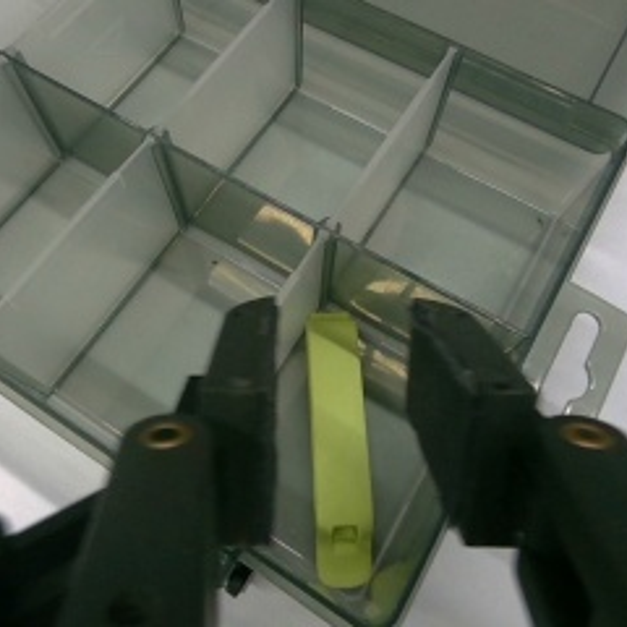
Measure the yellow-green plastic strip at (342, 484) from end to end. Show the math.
Actual span ≈ 6.6 cm
Edges: (334, 314), (348, 588)
Apparent span = √((348 − 334)² + (588 − 314)²) = 274 px
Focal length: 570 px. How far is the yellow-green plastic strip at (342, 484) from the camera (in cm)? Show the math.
Depth = focal length × actual span / apparent span = 570 × 6.6 / 274 = 13.7 cm
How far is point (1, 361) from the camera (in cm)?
12.5
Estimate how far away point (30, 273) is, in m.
0.121
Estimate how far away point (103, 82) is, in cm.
18.0
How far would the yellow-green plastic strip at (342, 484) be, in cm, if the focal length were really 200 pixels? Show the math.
Depth = focal length × actual span / apparent span = 200 × 6.6 / 274 = 4.8 cm
